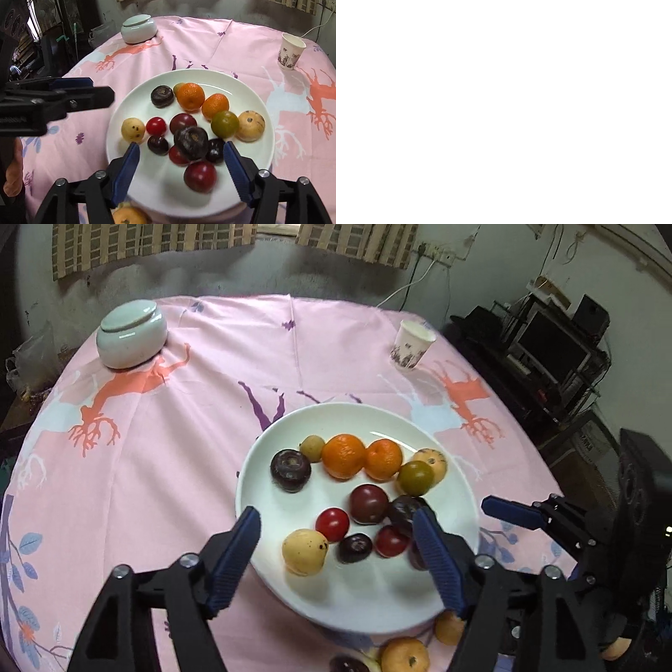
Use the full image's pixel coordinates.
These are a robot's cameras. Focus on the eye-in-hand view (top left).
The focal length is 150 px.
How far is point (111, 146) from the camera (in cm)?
20.2
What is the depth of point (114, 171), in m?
0.075
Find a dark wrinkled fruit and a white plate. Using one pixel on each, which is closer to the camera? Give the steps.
Dark wrinkled fruit: pixel (191, 142), depth ≈ 16.6 cm
White plate: pixel (264, 112), depth ≈ 21.1 cm
Depths: 16.6 < 21.1
Closer to the camera: dark wrinkled fruit
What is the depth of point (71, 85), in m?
0.145
